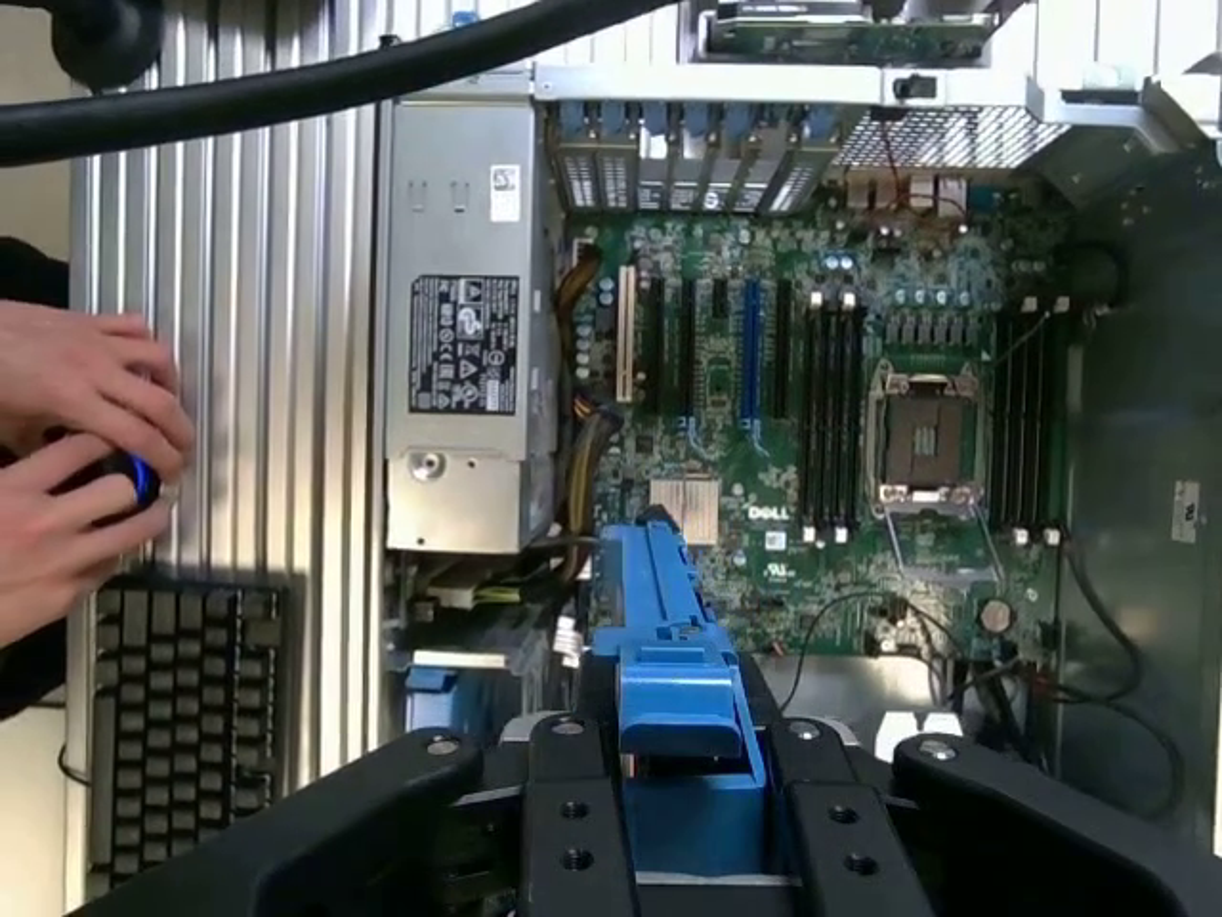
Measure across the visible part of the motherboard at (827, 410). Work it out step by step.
True size ≈ 29.8 cm
Opposite edges: (819, 199), (837, 652)
Size in pixels = sqrt((837 - 819)^2 + (652 - 199)^2) = 453 px
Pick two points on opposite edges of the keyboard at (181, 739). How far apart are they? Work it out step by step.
True size ≈ 12.4 cm
Opposite edges: (92, 735), (277, 745)
Size in pixels = sqrt((277 - 92)^2 + (745 - 735)^2) = 185 px
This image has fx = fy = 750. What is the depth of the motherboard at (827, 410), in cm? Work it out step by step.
Depth = focal length * true size / size in pixels = 750 * 29.8 / 453 = 49.3 cm
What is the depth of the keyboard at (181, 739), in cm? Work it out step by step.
Depth = focal length * true size / size in pixels = 750 * 12.4 / 185 = 50.3 cm
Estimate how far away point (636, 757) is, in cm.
10.9
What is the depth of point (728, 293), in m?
0.49
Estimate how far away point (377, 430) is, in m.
0.35
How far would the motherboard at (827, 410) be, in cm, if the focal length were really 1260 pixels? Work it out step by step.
Depth = focal length * true size / size in pixels = 1260 * 29.8 / 453 = 82.9 cm
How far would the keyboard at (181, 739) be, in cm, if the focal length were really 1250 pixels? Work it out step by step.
Depth = focal length * true size / size in pixels = 1250 * 12.4 / 185 = 83.8 cm
